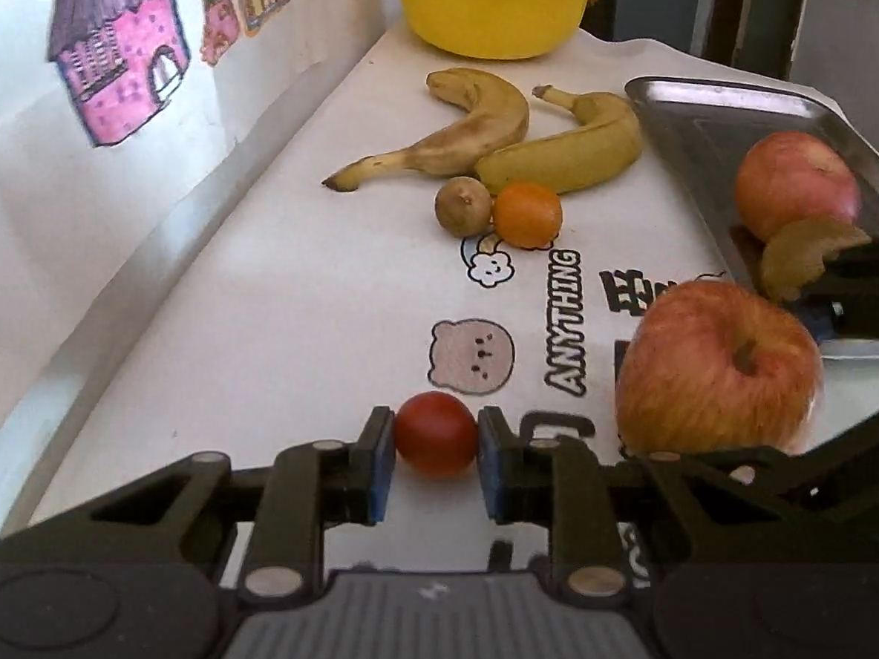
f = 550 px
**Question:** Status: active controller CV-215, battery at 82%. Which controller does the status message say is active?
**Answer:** Controller CV-215

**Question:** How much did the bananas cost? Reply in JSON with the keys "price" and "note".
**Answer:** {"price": null, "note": "The photo doesn't show what the bananas cost."}

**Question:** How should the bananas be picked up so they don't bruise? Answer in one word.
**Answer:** Gently

**Question:** Please work out how wide the small brown fruit @ column 465, row 206 is.
**Answer:** 0.026 metres.

**Question:** What's the camera depth reading for the small red tomato @ column 435, row 433?
**Answer:** 0.143 metres.

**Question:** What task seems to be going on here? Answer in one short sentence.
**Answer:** Grippers seem to be picking up and sorting fruit on a table.

